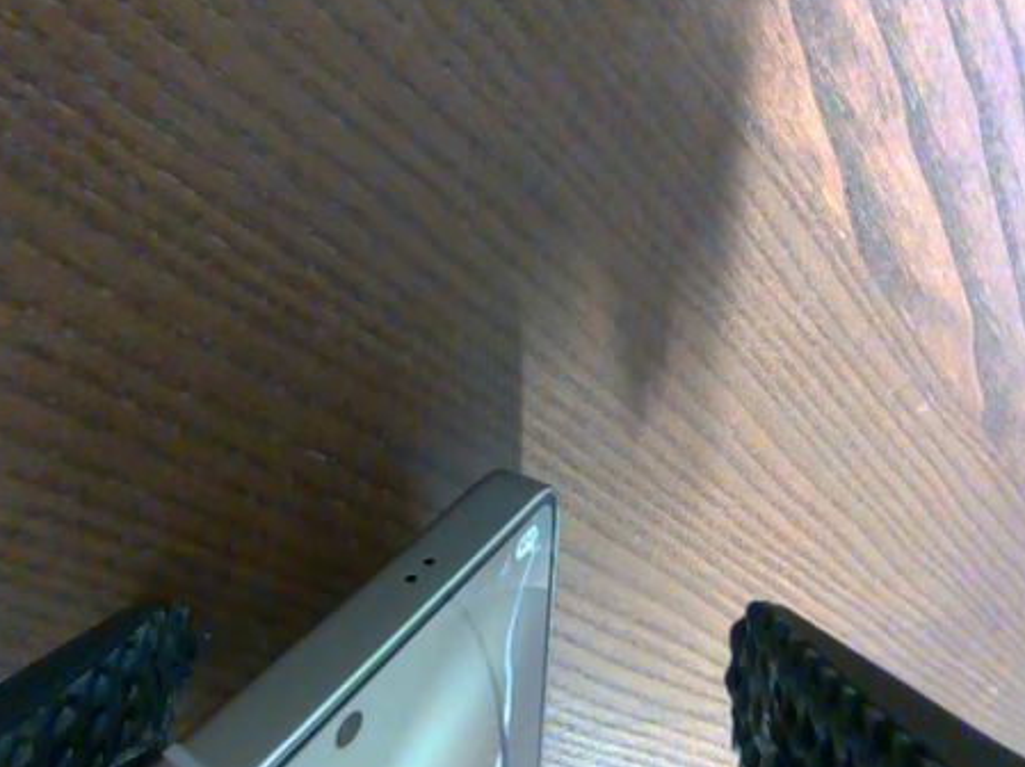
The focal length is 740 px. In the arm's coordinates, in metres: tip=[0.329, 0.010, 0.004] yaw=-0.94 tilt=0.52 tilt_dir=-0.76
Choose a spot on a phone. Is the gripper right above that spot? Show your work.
Phone: at (396, 706)
Going straight down, the gripper lands at: (448, 646)
Gap right in the picture ≈ -0.011 m
Gap up in the picture ≈ 0.005 m (measured parallel to the ground, though from here the point appears below the landing spot)
Picture right, in the arm's axes = (cos(yaw), sin(yaw)) = (cos(-0.94), sin(-0.94)) = (0.590, -0.808)
Picture up, in the arm's axes = (-sin(yaw), cos(yaw)) = (0.808, 0.590)
Move = gap right × picture right + gap up × picture up = -0.011 × (0.590, -0.808) + 0.005 × (0.808, 0.590) = (-0.002, 0.012) m
New position = tip + move = (0.329, 0.010) + (-0.002, 0.012) = (0.327, 0.022) m
Length of the move = √((-0.002)² + 0.012²) = 0.012 m
Lined up (within 0.02 m)? 0.012 < 0.02, so yes
